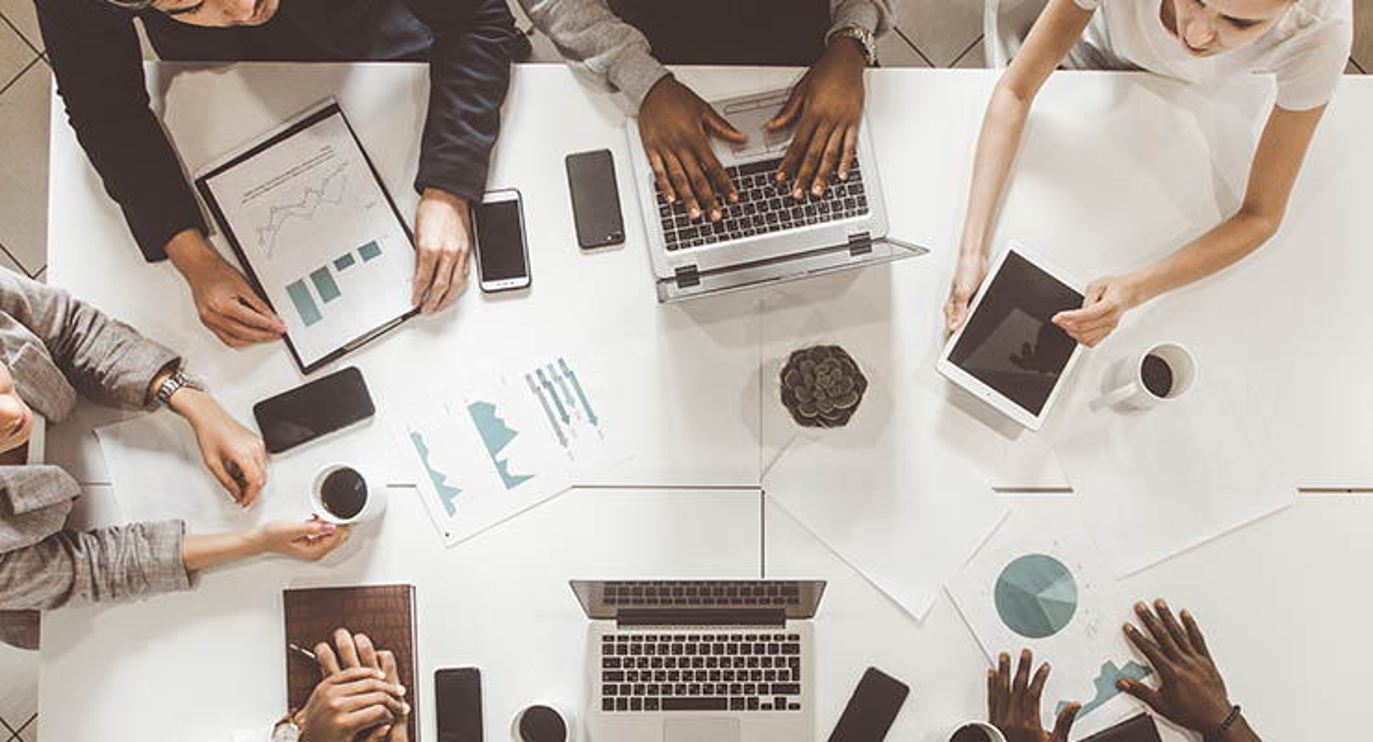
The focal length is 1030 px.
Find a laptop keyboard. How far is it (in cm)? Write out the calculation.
Location: (763, 206)
Edge pixels: (661, 225), (863, 190)
Apparent span = √((863 - 661)² + (225 - 190)²) = 205 px
Actual span ≈ 27.7 cm
Distance = focal length · actual span / apparent span = 1030 · 27.7 / 205 = 139.2 cm
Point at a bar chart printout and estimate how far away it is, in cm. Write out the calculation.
Location: (318, 236)
Edge pixels: (277, 140), (362, 336)
Apparent span = √((362 - 277)² + (336 - 140)²) = 214 px
Actual span ≈ 29.3 cm
Distance = focal length · actual span / apparent span = 1030 · 29.3 / 214 = 141.0 cm
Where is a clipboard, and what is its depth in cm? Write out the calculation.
Location: (323, 258)
Edge pixels: (266, 134), (347, 353)
Apparent span = √((347 - 266)² + (353 - 134)²) = 233 px
Actual span ≈ 32.1 cm
Distance = focal length · actual span / apparent span = 1030 · 32.1 / 233 = 141.9 cm
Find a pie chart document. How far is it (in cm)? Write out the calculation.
Location: (1051, 609)
Edge pixels: (1000, 527), (1117, 720)
Apparent span = √((1117 - 1000)² + (720 - 527)²) = 226 px
Actual span ≈ 30.1 cm
Distance = focal length · actual span / apparent span = 1030 · 30.1 / 226 = 137.2 cm
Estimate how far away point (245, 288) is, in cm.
138.2
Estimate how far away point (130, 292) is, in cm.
139.6
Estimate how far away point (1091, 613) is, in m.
1.378
